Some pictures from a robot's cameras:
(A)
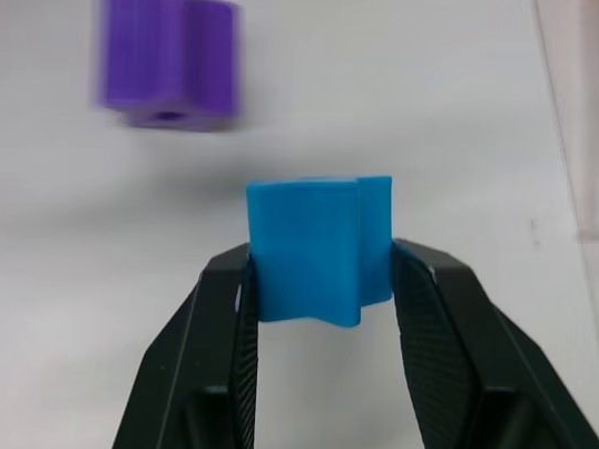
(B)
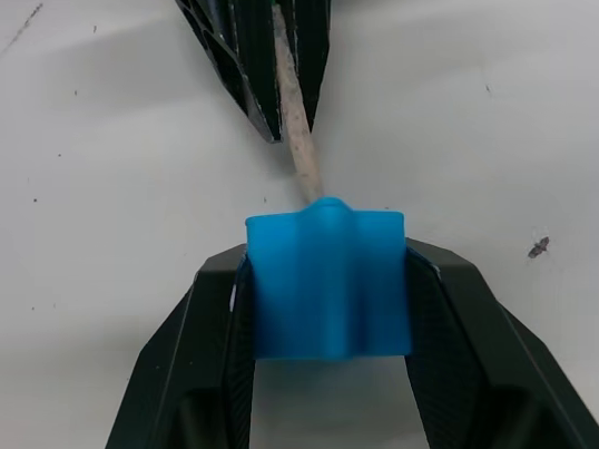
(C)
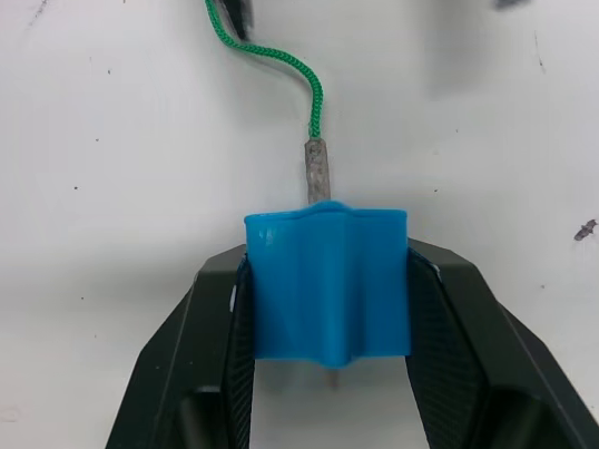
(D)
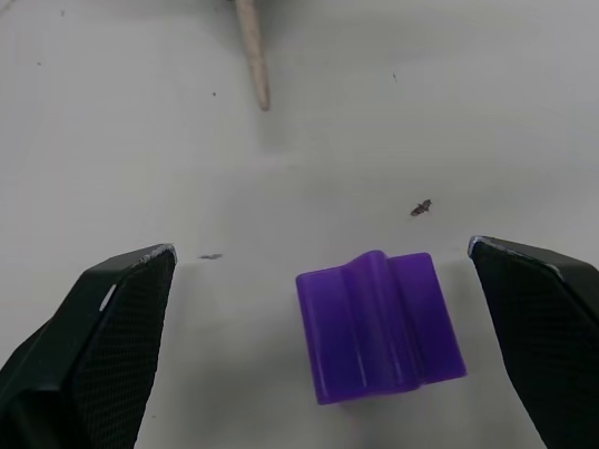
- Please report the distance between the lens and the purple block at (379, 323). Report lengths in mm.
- 87 mm
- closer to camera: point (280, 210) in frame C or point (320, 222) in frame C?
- point (320, 222) in frame C
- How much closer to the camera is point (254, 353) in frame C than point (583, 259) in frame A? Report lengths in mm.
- 112 mm
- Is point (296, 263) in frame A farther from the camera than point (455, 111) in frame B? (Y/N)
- N
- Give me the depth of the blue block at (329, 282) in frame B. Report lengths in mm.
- 78 mm
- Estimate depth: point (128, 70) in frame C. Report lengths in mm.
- 108 mm
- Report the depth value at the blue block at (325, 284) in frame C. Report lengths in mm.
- 79 mm
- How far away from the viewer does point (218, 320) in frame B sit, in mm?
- 66 mm
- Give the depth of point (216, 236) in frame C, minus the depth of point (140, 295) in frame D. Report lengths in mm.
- 24 mm
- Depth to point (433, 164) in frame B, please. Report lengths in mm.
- 111 mm
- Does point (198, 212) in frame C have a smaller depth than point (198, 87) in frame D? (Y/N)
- Y
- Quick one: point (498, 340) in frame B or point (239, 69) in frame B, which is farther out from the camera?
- point (239, 69) in frame B
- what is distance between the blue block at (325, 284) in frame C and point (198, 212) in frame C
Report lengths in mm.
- 40 mm
